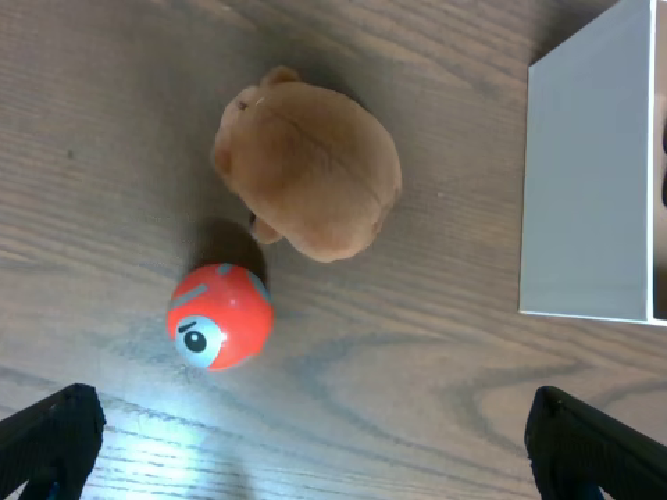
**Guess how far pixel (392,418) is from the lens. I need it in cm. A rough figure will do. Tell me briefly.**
Pixel (392,418) appears at a camera distance of 30 centimeters.

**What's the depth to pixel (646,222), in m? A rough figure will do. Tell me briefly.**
Pixel (646,222) appears at a camera distance of 0.23 meters.

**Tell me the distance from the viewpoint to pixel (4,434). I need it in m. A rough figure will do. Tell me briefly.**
From the lens, pixel (4,434) is about 0.07 meters away.

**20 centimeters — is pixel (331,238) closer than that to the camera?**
no

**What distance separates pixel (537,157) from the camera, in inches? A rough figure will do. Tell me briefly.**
The range from the camera to pixel (537,157) is 13 inches.

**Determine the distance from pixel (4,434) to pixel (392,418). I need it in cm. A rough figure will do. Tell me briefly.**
The distance of pixel (4,434) from pixel (392,418) is about 27 centimeters.

